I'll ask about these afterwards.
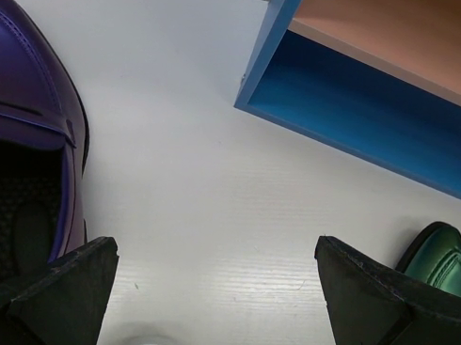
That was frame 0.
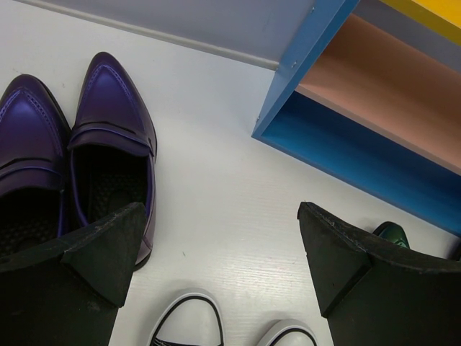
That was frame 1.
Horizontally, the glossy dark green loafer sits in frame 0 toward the right.
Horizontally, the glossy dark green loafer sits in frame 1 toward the right.
